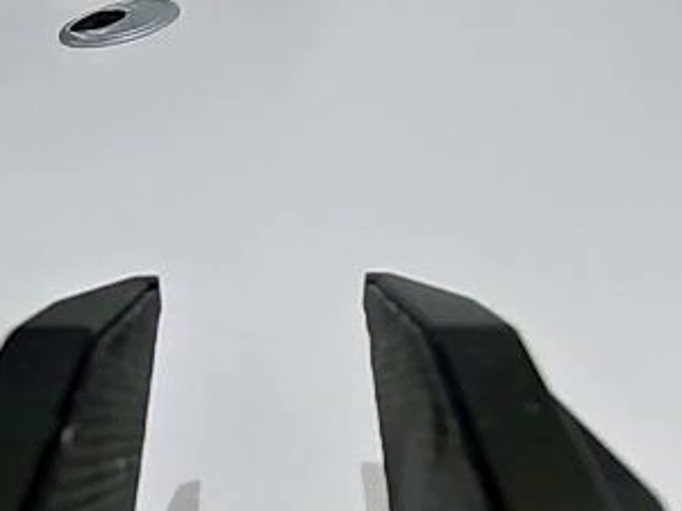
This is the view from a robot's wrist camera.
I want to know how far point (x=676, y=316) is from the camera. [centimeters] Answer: That's 14.4 cm.
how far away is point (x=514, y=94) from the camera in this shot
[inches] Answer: It's 8.7 in away.
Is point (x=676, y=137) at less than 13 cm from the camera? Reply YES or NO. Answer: NO
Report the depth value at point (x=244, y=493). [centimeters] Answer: Close to 12.0 cm.
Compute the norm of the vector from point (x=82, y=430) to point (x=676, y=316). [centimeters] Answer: Just about 12.0 cm.
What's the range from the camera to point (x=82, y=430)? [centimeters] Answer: Its depth is about 6.6 cm.
